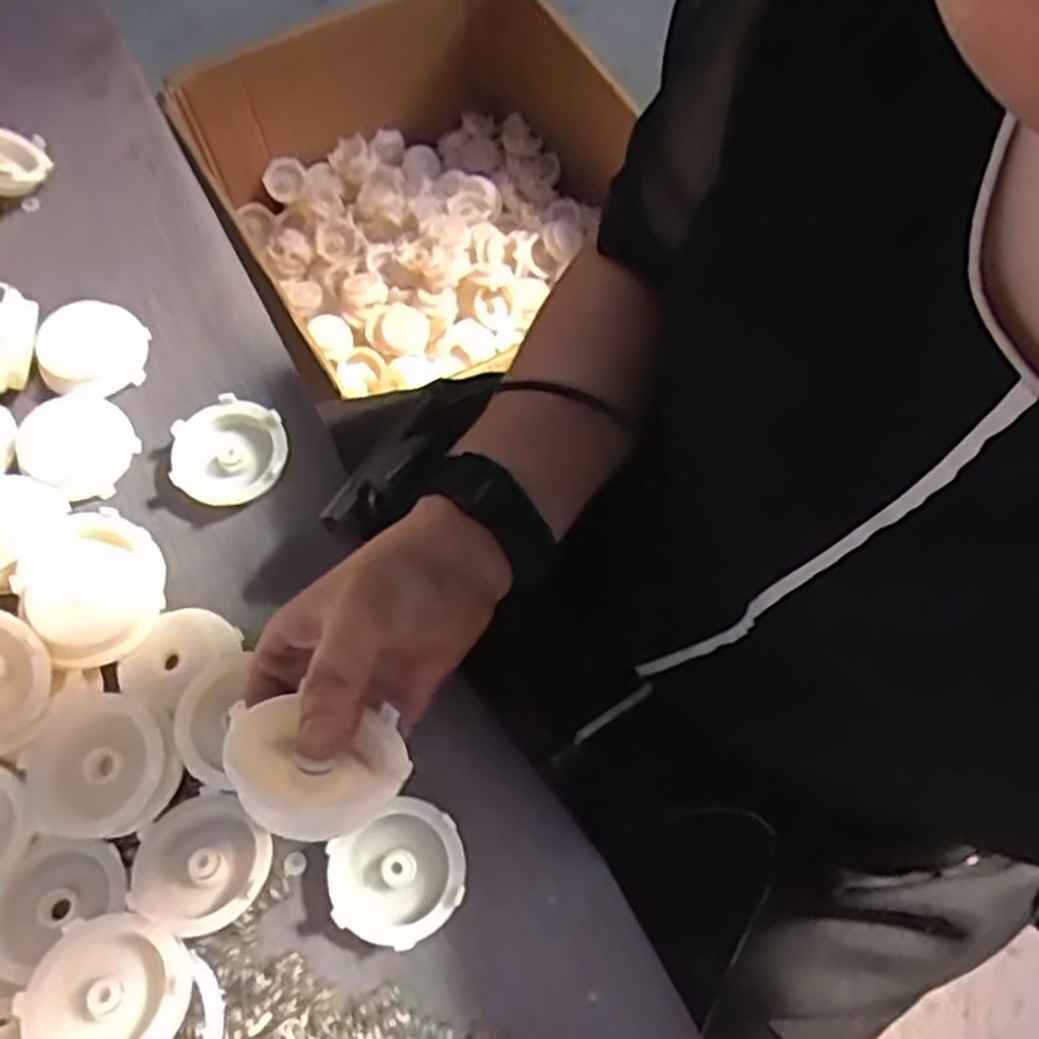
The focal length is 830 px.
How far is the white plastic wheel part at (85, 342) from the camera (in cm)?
42.8
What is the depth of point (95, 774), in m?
0.328
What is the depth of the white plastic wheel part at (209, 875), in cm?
33.8
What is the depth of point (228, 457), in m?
0.399
